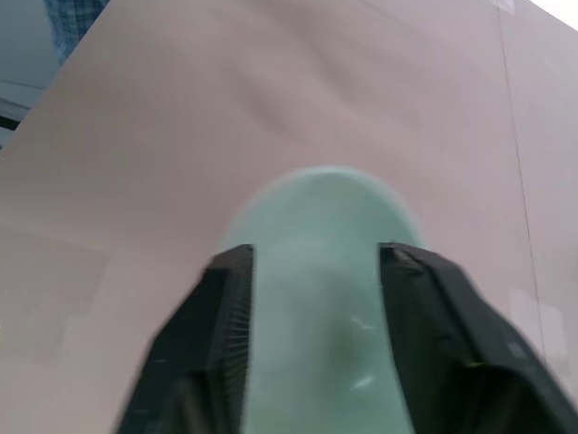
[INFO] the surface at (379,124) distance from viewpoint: 31.1 cm
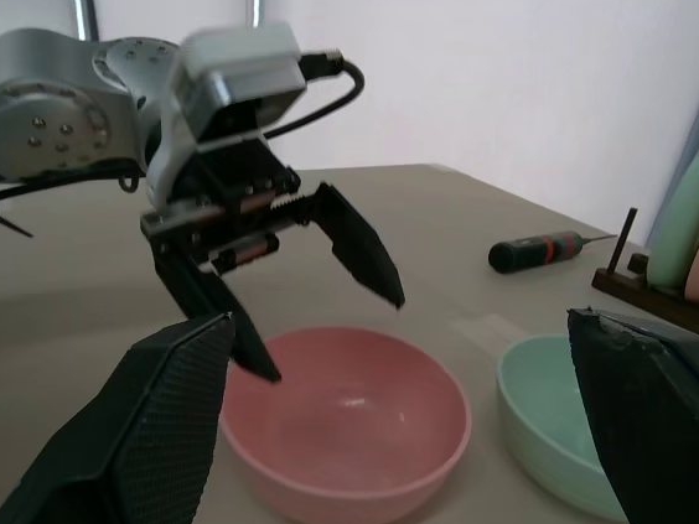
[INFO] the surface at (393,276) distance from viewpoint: 26.1 cm
